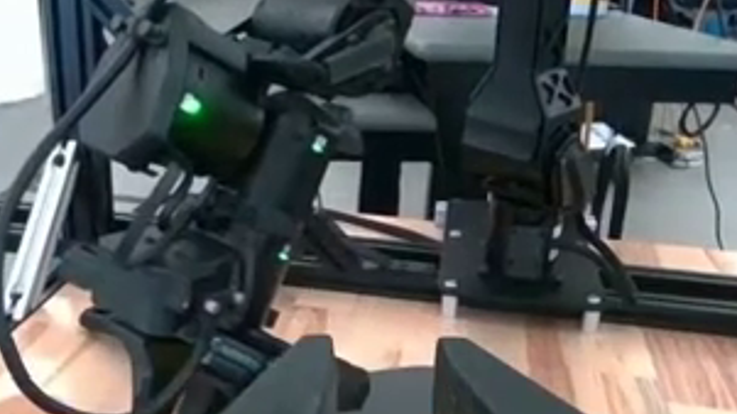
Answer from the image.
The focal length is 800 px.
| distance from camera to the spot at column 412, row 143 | 94 cm |
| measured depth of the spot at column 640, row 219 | 319 cm |
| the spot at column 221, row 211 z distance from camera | 38 cm |
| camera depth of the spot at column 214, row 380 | 38 cm |
